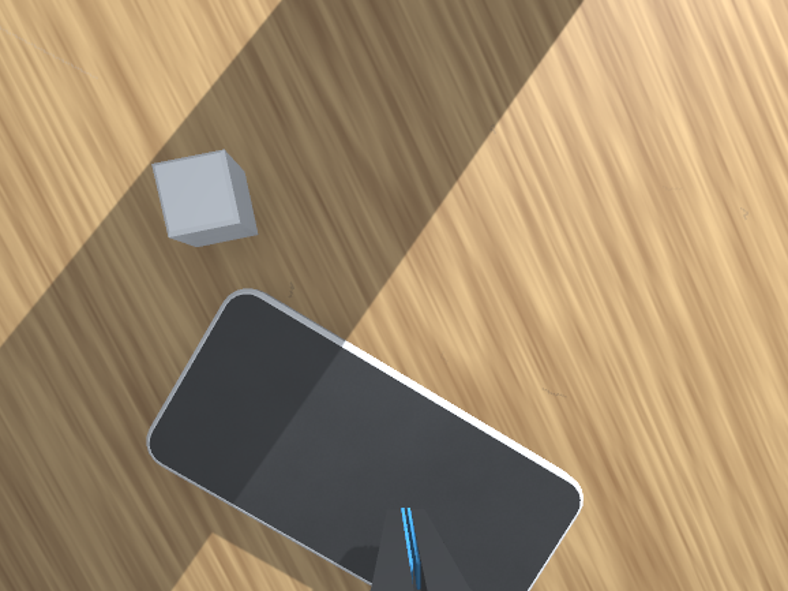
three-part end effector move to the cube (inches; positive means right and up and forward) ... [-2.5, 4.1, -0.3]
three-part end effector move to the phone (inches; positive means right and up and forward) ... [-0.7, 0.7, 0.4]
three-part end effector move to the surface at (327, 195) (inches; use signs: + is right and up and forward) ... [-1.1, 4.4, 0.6]
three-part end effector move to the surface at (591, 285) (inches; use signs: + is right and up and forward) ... [2.8, 3.1, 0.7]
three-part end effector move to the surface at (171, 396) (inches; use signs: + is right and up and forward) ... [-3.3, 1.6, 0.3]
